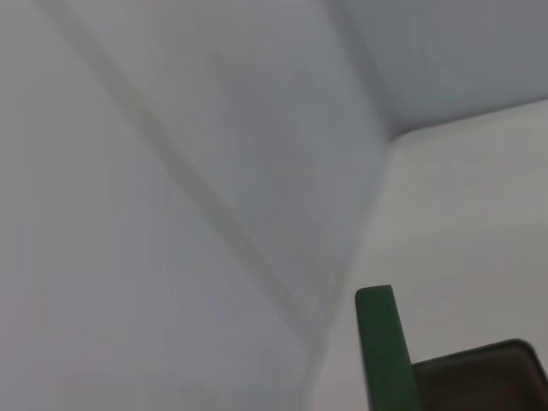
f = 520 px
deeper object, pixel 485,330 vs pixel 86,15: pixel 485,330
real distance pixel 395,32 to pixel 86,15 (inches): 14.9
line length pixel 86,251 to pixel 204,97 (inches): 6.3
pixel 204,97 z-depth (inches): 16.2
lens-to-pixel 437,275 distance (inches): 18.7
